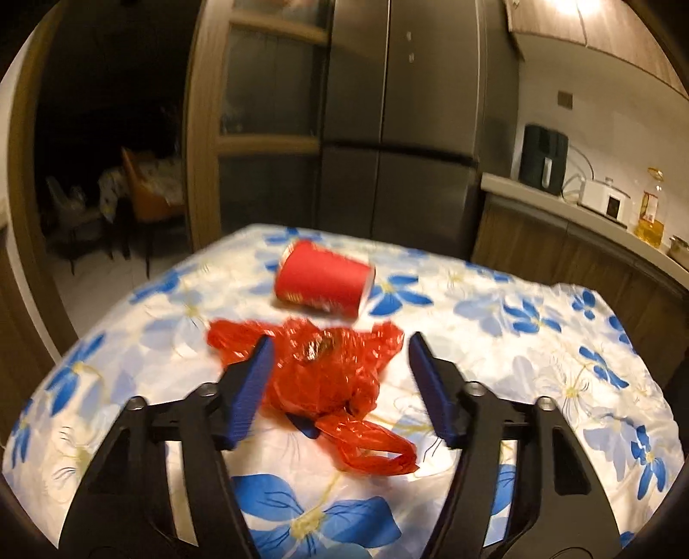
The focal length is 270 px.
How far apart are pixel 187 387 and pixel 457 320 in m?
0.269

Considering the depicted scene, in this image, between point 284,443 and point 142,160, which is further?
point 142,160

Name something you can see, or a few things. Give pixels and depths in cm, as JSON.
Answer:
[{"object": "crumpled red plastic bag", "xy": [319, 379], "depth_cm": 13.0}, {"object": "red paper cup", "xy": [323, 280], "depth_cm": 24.2}, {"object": "flowered tablecloth", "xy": [538, 353], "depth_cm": 22.0}]

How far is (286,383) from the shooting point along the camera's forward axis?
0.432 feet

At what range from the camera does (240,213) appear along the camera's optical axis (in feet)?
3.516

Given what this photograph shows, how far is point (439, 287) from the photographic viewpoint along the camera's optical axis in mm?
335

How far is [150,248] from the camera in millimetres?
1564

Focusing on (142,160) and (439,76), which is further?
(142,160)

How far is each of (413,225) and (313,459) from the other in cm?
86.4

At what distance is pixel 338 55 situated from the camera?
2.849ft

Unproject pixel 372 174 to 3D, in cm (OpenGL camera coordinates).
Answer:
(11.7, 38.2, -96.0)

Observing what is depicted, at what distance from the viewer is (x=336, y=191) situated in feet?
3.703

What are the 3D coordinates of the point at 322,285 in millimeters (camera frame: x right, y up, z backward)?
(-18, -11, -241)

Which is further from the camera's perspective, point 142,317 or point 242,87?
point 242,87

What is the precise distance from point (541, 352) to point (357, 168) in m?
0.952

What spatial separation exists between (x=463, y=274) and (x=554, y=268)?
0.585 m

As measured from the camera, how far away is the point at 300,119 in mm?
1092

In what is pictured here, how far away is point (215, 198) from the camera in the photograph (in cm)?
92.7
